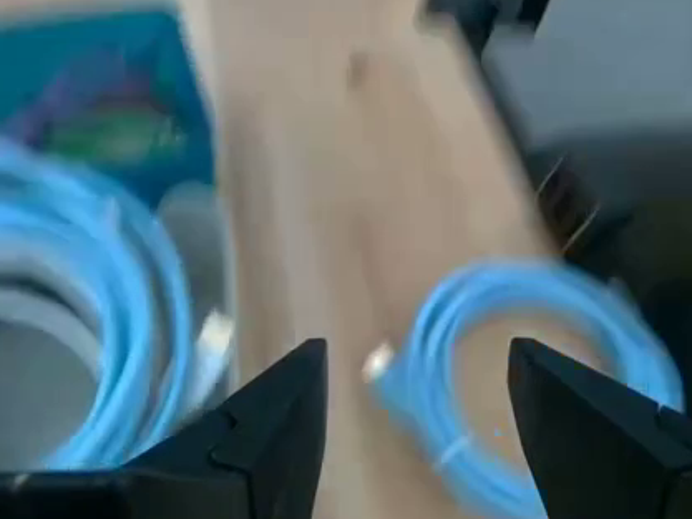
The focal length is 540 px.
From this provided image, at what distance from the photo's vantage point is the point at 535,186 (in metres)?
0.35

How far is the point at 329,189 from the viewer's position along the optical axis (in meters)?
0.34

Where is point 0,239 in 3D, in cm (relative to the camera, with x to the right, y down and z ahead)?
(-13.6, -0.8, 21.5)

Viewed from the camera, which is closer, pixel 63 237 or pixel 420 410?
pixel 63 237

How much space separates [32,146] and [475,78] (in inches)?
11.56

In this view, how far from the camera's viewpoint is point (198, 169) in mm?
287

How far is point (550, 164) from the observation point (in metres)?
0.36

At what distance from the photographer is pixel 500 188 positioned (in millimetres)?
344

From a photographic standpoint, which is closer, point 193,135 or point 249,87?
point 193,135

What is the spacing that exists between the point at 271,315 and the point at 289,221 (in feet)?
0.20

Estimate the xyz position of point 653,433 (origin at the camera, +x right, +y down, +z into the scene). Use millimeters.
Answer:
(38, 22, 65)

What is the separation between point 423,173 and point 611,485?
0.29m

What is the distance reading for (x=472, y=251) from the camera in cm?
31.9

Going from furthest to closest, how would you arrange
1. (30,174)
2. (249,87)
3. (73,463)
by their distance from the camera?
(249,87), (30,174), (73,463)

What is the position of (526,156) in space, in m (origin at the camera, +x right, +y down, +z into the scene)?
(0.123, -0.069, 0.359)

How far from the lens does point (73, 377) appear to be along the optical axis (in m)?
0.27

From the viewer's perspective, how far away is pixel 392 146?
358 millimetres

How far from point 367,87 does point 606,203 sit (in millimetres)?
187

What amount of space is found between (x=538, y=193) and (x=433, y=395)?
0.15 metres

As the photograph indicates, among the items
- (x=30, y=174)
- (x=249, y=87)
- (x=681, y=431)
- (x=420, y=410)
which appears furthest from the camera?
(x=249, y=87)

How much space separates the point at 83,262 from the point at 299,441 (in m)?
0.16

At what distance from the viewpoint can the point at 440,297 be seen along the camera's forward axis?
0.911 feet
